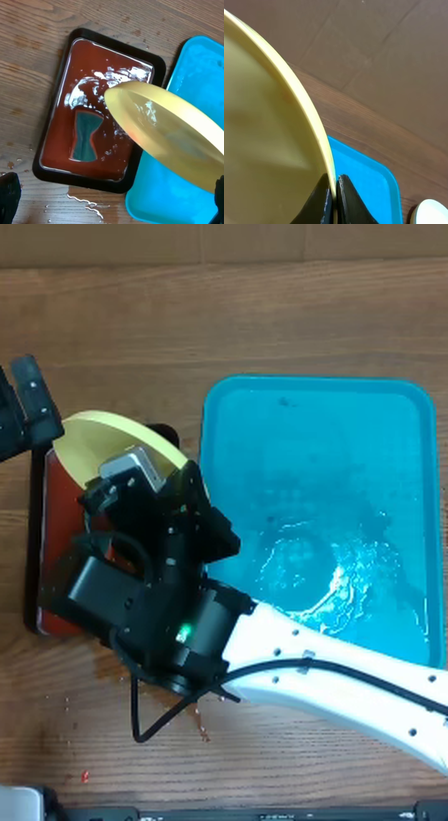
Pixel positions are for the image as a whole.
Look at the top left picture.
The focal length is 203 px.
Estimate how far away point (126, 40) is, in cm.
39.9
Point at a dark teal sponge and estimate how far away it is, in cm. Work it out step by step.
Position in the image: (84, 134)
Endpoints: (85, 161), (89, 112)
Size in the image = sqrt((89 - 85)^2 + (161 - 112)^2) = 49 px
Actual size: about 9.4 cm
Distance from the camera = focal length * actual size / size in the image = 203 * 9.4 / 49 = 38.9 cm
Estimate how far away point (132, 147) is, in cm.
41.5
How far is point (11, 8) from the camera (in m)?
0.344
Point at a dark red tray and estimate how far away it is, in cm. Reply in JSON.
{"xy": [58, 112], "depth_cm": 37.4}
